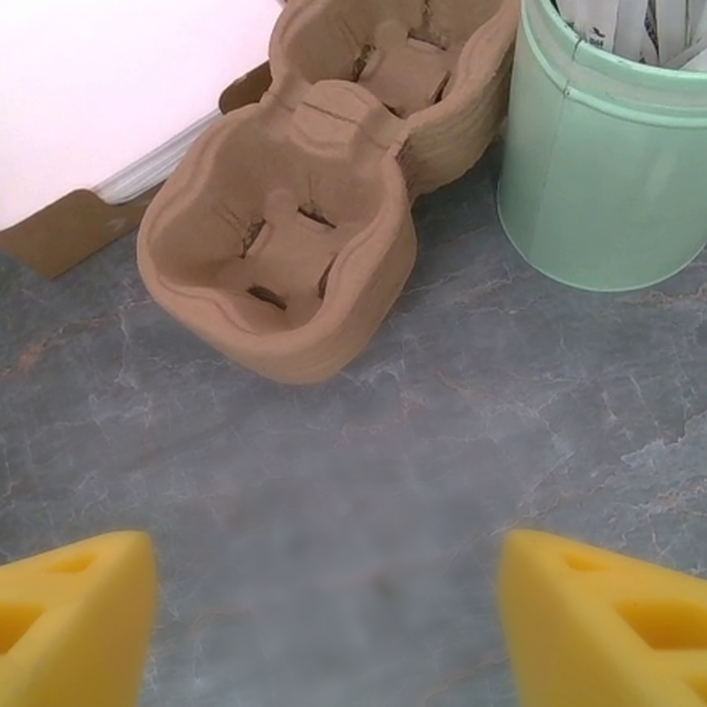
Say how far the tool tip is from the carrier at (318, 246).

8.4 inches

